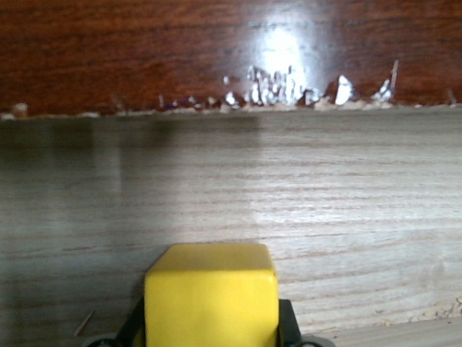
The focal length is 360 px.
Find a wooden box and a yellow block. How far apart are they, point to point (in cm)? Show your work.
Wooden box: at (390, 214), depth ~ 19.7 cm
Yellow block: at (211, 294), depth ~ 13.4 cm
Gap across the image ~ 9.8 cm
Depth gap = 19.7 - 13.4 = 6.3 cm
Straight-line distance = sqrt(gap across the image**2 + depth gap**2) = sqrt(9.8**2 + 6.3**2) = 11.7 cm
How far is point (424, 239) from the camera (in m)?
0.202
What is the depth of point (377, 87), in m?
0.095
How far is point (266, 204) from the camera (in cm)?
18.4
